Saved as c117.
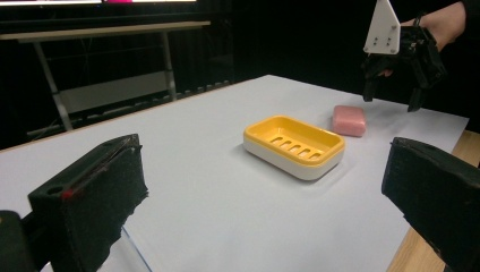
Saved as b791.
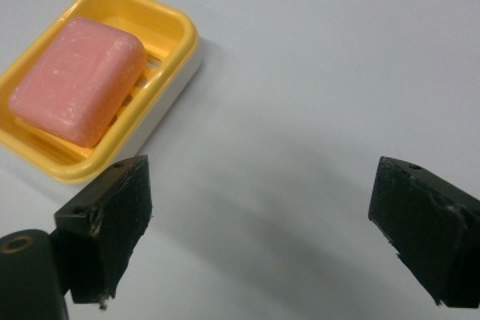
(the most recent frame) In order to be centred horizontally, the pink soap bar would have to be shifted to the right.
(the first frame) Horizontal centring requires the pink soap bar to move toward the left.
